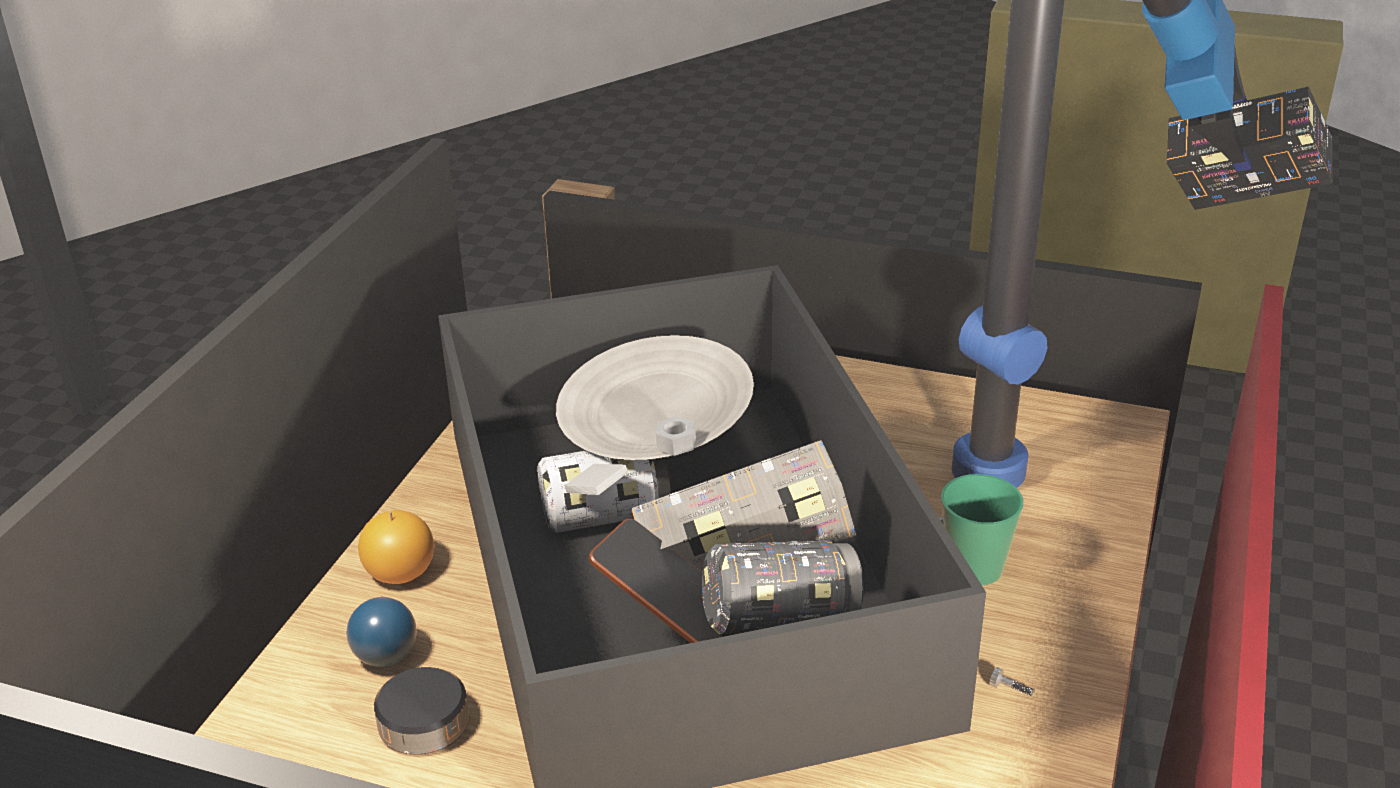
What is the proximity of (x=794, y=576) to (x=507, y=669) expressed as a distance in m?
0.31

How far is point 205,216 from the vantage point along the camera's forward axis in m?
3.95

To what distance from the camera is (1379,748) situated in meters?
2.37

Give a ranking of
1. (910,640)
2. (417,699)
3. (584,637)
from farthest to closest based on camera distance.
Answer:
(584,637) → (417,699) → (910,640)

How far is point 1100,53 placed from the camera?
2.98 m

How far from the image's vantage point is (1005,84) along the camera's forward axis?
145.2 centimetres

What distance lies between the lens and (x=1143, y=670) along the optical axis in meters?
2.52

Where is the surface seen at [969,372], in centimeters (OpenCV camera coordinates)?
(34.5, -2.8, 193.8)

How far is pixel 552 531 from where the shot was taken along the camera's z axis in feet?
5.40

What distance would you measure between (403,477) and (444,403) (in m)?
0.13

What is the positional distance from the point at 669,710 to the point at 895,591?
13.08 inches

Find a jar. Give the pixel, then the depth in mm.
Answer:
[608,502], 1606 mm

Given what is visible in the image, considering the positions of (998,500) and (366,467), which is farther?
(366,467)

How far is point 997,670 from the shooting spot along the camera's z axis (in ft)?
4.71

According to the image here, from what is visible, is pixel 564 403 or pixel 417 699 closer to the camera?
pixel 417 699

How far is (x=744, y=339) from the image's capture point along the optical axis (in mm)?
1819

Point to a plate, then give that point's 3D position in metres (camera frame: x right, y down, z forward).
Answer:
(651, 393), at (-0.054, -0.001, 1.697)

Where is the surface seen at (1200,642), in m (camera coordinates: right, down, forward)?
(0.572, 0.284, 1.730)

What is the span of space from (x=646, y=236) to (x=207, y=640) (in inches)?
29.49
